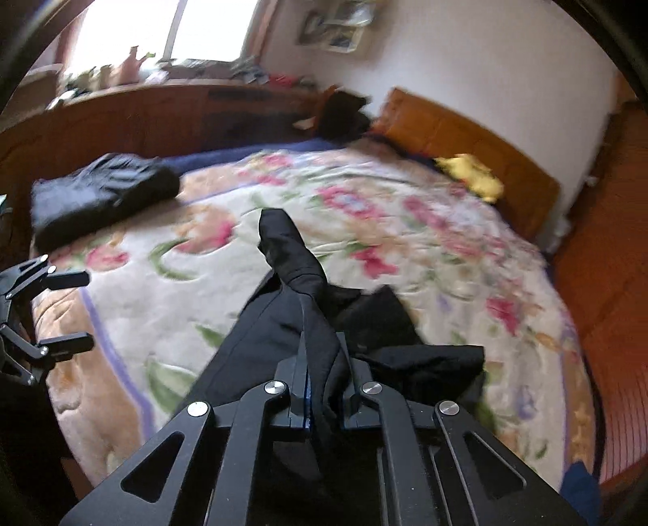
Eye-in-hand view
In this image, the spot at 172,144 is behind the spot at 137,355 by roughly 0.734 m.
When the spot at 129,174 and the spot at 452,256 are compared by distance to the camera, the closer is the spot at 129,174.
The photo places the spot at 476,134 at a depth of 1.276 m.
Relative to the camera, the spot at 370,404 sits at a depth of 0.069 m.
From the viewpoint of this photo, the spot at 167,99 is 0.750 m away.
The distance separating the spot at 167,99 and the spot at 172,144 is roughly 0.248 m.
